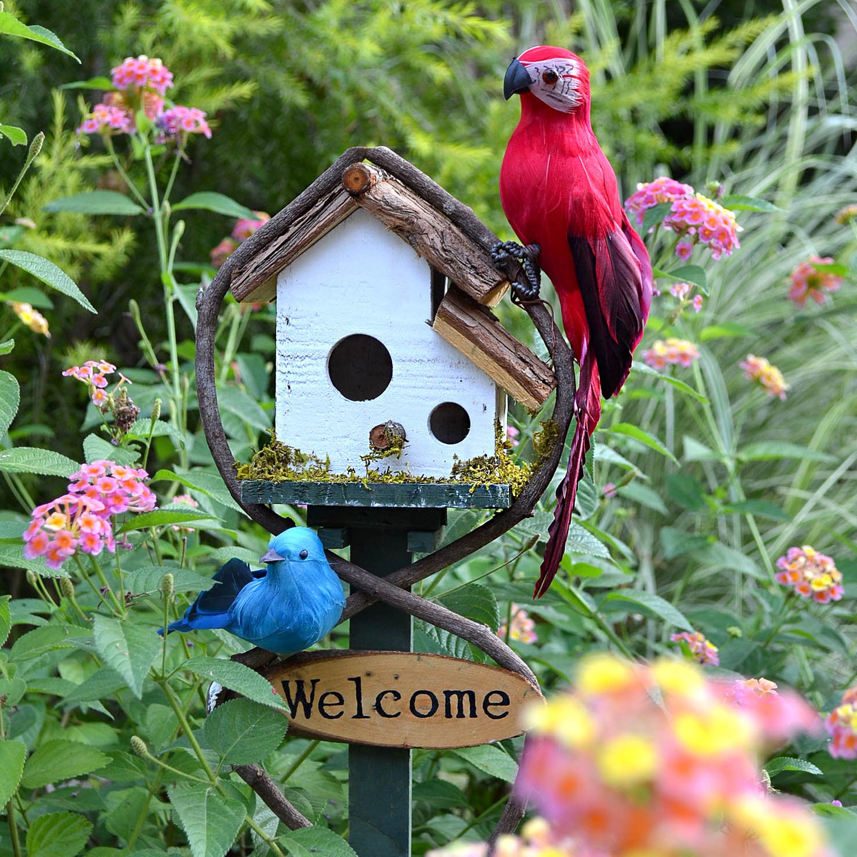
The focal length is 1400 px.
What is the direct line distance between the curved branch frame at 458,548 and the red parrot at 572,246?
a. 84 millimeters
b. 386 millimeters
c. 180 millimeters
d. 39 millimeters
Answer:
c
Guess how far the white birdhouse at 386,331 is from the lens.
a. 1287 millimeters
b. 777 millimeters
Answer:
b
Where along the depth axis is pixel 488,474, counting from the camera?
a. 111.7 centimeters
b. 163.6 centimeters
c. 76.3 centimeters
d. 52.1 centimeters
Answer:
c
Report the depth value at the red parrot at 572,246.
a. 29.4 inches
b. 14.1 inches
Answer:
a
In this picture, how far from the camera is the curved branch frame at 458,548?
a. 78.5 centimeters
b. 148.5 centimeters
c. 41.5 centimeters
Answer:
a
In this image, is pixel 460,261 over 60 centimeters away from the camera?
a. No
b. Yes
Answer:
b
